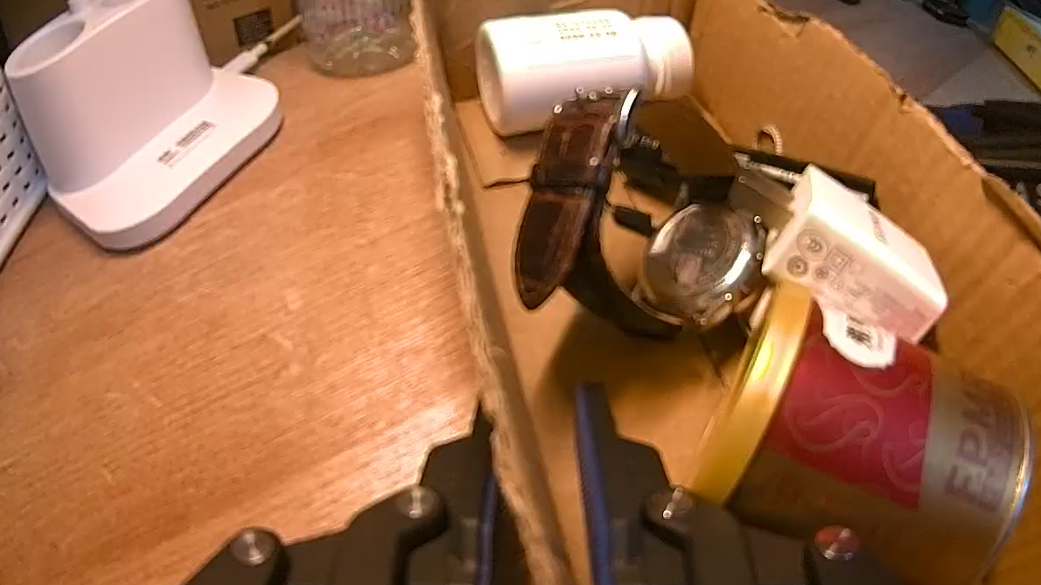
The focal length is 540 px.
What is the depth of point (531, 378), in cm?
14.0
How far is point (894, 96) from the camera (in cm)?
12.4
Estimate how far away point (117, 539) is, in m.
0.098
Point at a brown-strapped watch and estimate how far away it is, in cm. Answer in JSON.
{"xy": [562, 226], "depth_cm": 10.6}
